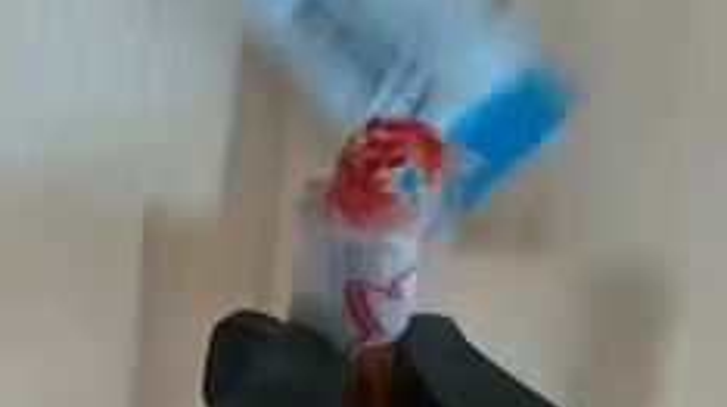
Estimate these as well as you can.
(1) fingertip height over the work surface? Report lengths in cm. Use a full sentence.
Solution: To bring its tips level with the work surface, the hand must descend 7.6 cm.
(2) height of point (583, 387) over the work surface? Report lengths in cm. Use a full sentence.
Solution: Point (583, 387) is 0.0 cm above the work surface.
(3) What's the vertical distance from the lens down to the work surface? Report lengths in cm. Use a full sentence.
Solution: The camera is 18.2 cm above the work surface.
